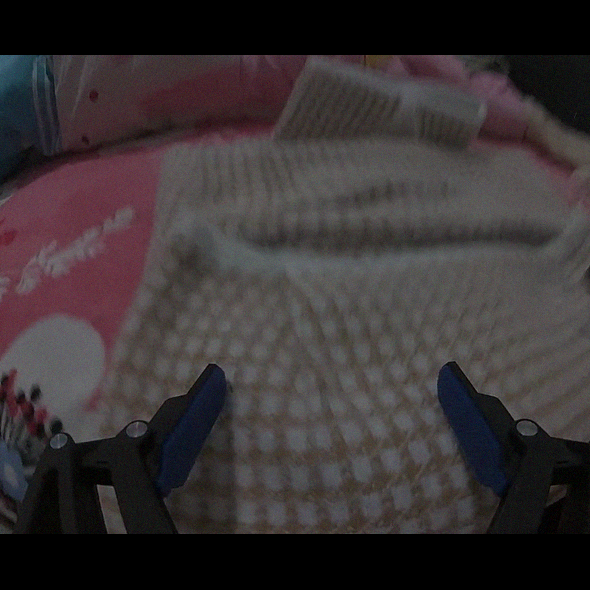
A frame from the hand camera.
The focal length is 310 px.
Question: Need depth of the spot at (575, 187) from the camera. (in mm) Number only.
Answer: 381

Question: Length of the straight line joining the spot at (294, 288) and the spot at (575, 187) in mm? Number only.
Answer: 614

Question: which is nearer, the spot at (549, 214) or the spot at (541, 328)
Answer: spot at (541, 328)

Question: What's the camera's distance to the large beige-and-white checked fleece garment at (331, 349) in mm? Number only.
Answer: 143

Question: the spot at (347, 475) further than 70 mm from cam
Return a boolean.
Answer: True

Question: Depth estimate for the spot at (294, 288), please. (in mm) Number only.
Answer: 170

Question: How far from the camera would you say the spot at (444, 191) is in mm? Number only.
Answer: 232

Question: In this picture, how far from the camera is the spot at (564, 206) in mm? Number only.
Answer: 243

